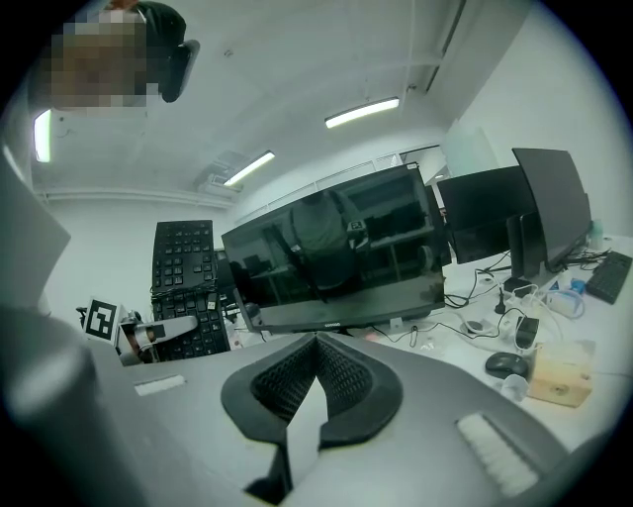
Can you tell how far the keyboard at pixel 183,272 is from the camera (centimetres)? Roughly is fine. about 22 centimetres
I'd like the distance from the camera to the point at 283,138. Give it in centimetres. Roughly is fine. about 240 centimetres
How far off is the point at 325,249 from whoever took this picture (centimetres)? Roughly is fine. about 37 centimetres
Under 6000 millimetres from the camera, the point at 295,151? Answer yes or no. yes
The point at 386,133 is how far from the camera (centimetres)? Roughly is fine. about 222 centimetres
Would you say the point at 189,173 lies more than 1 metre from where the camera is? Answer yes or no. yes
